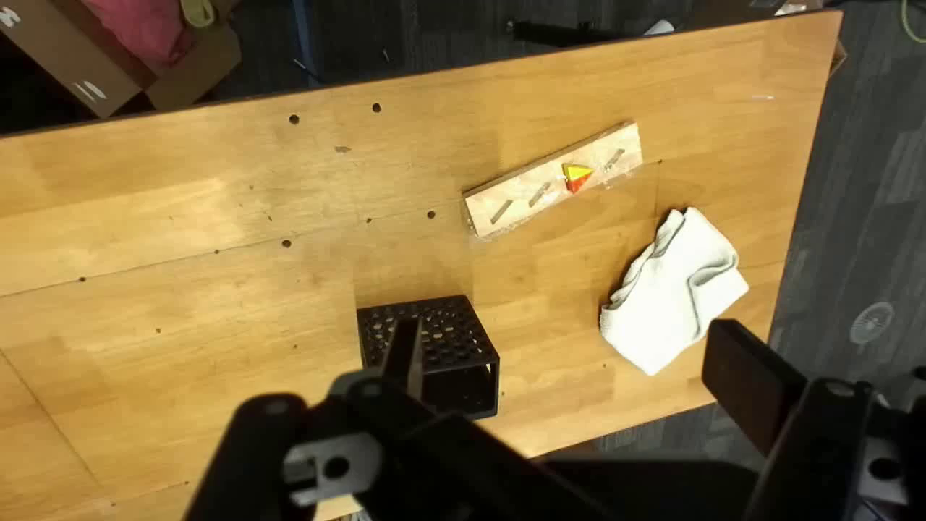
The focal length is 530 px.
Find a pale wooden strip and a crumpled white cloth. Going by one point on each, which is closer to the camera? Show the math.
Pale wooden strip: at (521, 198), depth: about 59.9 cm
Crumpled white cloth: at (668, 297), depth: about 73.6 cm
Depths: 59.9 < 73.6
Answer: pale wooden strip
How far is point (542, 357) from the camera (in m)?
0.745
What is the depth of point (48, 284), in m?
0.519
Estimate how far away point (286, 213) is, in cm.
55.2
